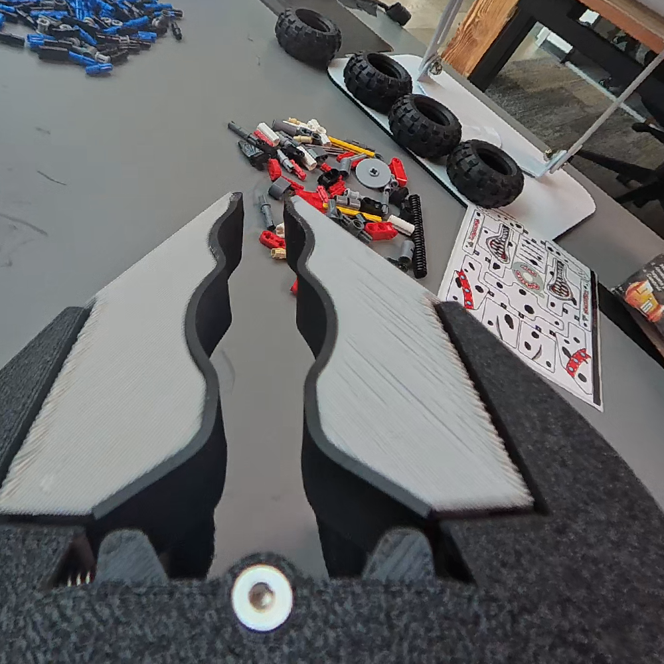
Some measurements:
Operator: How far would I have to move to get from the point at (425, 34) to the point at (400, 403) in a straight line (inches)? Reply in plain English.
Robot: I'd say 120.4 in.
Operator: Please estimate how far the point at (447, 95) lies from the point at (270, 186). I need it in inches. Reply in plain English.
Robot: Around 10.4 in.
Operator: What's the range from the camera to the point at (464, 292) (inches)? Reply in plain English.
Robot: 12.9 in from the camera.
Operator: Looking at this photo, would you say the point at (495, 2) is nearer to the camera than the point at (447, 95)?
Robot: no
